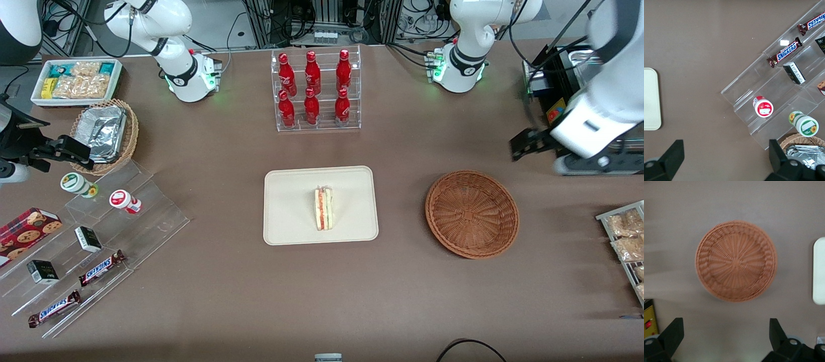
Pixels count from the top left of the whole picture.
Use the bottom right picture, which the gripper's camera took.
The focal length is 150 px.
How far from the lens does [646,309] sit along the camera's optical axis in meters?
0.575

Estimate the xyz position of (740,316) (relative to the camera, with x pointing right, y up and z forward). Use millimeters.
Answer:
(23, -192, 619)

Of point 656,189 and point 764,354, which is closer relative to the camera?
point 656,189

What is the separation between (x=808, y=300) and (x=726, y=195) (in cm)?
51.9

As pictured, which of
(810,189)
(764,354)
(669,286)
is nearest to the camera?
(810,189)

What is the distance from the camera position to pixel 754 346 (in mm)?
643

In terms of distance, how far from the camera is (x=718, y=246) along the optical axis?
21.93 inches

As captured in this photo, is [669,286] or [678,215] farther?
[669,286]

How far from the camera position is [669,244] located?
57.6cm

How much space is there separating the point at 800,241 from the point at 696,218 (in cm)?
40.2

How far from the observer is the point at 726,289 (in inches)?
22.81

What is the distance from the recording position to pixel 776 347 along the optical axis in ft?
0.382

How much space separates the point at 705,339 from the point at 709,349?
53 mm

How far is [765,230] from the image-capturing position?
0.548 m

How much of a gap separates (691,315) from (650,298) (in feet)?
0.609

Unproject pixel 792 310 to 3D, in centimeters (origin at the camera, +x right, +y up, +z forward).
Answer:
(24.4, -16.4, 60.3)

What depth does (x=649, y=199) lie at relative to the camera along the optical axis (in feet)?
1.799
